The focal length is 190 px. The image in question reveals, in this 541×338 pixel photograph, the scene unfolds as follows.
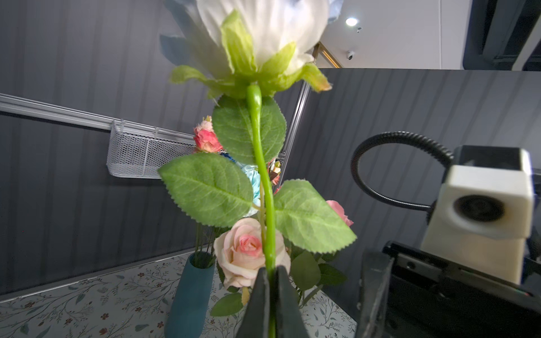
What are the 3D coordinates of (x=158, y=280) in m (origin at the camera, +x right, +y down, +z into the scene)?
(-0.387, 0.356, 0.650)

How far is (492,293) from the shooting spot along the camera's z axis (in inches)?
4.59

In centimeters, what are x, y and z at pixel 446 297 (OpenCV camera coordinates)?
(12.2, 8.3, 13.1)

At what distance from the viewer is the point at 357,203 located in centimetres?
82.4

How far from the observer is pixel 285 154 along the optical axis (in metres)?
1.085

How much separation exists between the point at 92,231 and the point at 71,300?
6.72 inches

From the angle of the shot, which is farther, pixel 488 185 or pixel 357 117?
pixel 357 117

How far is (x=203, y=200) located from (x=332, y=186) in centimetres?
88.1

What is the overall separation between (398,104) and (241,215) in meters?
0.867

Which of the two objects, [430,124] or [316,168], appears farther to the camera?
[316,168]

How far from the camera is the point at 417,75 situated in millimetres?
704

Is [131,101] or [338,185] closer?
[131,101]

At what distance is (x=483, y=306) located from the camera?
0.390ft

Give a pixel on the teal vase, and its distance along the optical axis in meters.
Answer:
[190, 292], 0.467 meters

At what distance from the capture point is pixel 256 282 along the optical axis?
0.080 metres

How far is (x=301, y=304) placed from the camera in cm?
41.0

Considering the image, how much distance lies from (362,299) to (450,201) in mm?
83

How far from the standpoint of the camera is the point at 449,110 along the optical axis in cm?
64.3
